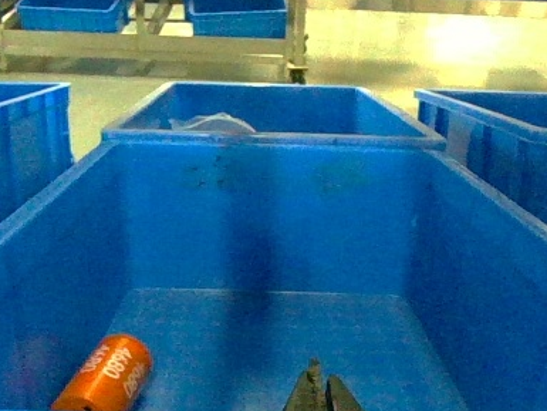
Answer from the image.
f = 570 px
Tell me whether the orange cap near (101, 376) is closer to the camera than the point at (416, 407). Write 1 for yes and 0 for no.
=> 1
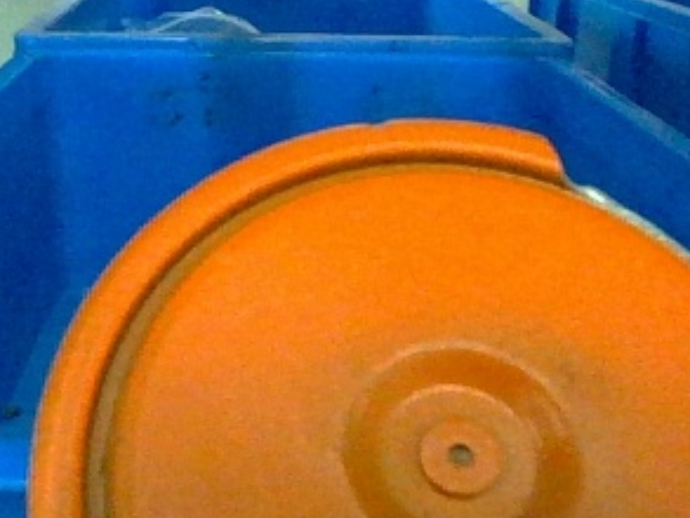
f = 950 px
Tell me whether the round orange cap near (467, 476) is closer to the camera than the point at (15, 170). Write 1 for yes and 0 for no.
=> 1
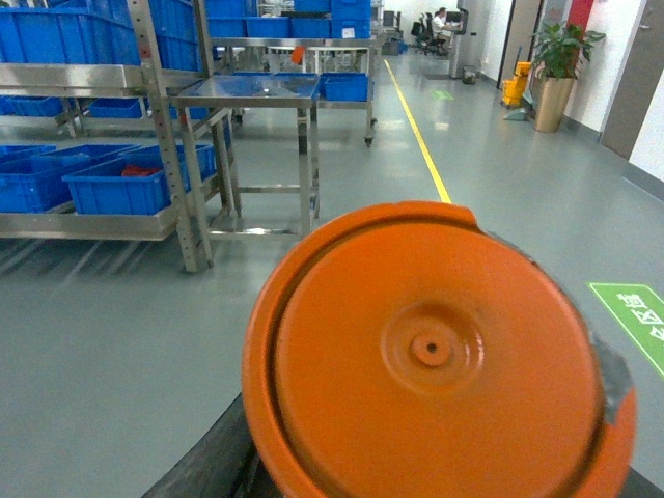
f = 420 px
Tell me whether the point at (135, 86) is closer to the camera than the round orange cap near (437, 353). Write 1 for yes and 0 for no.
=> 0
